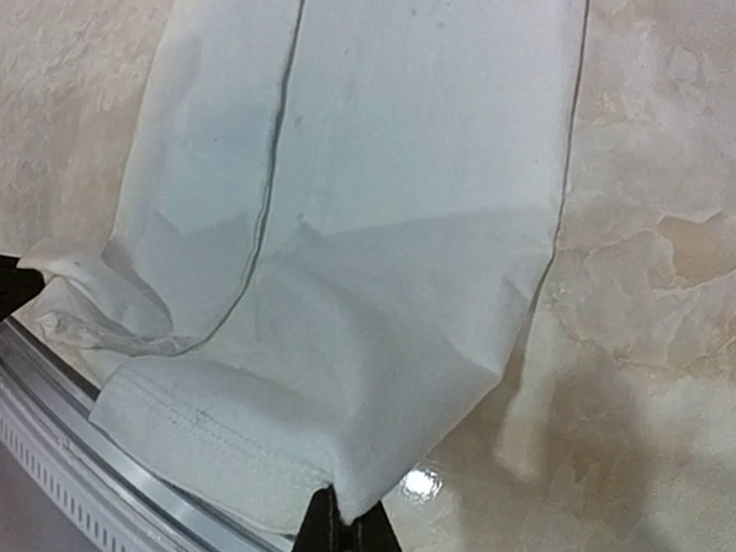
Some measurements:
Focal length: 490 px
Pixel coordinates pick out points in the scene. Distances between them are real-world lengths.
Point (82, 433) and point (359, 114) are 300 mm apart.
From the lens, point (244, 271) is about 249 mm away.
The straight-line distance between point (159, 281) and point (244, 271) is 66 mm.
